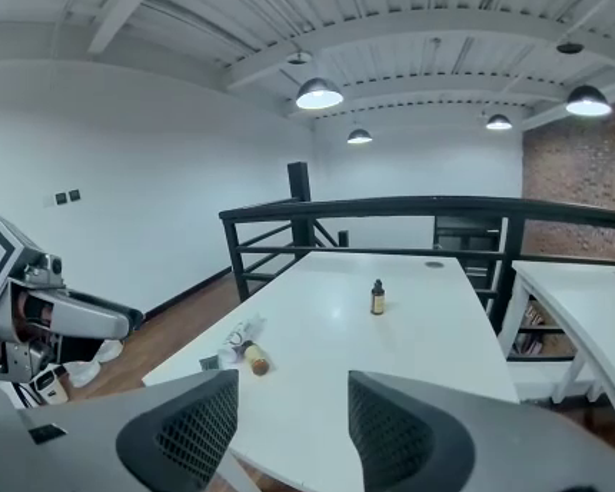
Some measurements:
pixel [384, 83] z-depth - 3.44 m
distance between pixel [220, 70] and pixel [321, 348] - 3.84 m
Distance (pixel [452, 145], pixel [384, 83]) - 2.40 m
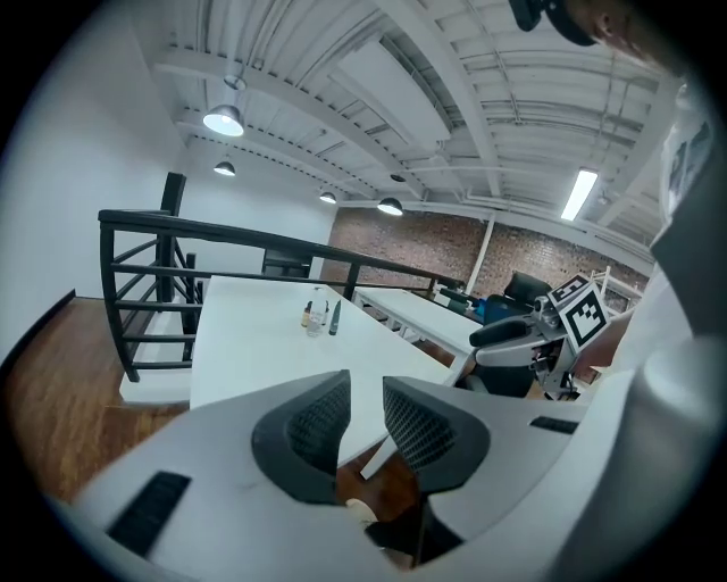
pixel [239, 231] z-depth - 0.66 m
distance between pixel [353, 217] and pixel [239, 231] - 5.71 m
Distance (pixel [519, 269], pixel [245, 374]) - 4.08 m
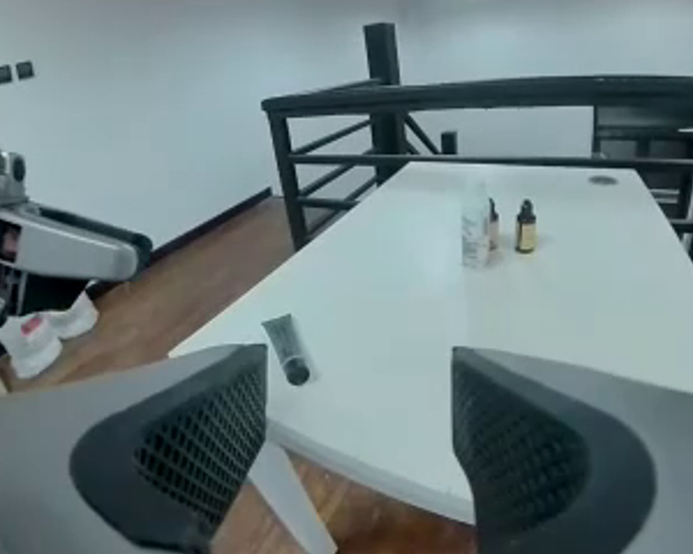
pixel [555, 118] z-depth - 4.47 m
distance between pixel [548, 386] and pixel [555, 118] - 5.93 m
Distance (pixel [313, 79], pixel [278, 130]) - 2.48 m
